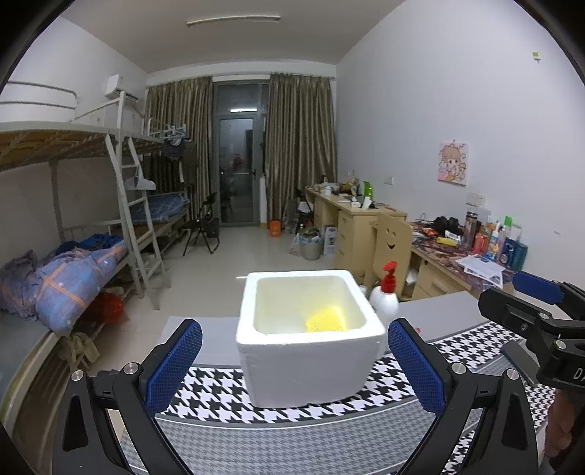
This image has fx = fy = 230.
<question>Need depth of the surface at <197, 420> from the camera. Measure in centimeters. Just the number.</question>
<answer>25.6</answer>
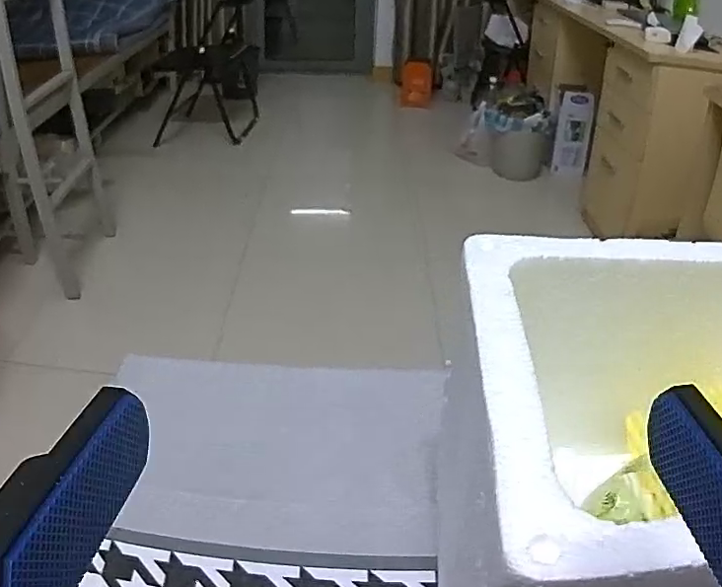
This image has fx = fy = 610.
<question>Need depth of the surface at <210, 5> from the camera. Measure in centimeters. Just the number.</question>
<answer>324.4</answer>
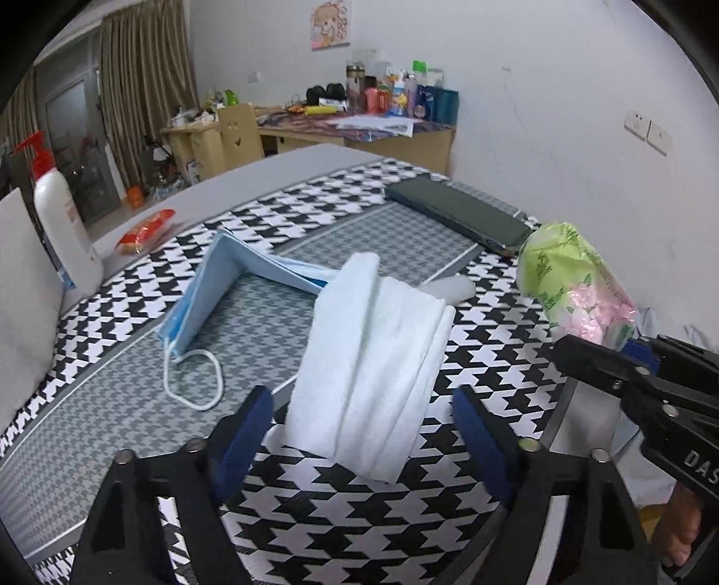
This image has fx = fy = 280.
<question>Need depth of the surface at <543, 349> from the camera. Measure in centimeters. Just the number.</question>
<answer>16.1</answer>
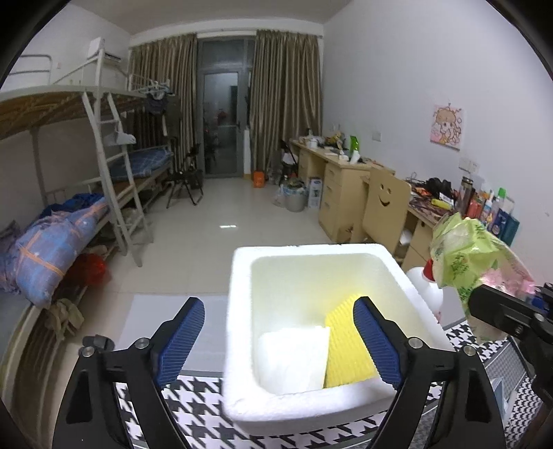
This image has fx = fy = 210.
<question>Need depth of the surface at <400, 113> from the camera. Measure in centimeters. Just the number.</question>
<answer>141.8</answer>
